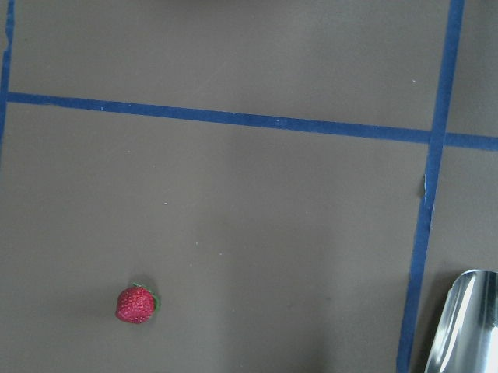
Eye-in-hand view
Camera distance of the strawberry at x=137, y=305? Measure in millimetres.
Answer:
301 mm
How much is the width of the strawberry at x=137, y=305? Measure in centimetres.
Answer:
3.3 cm
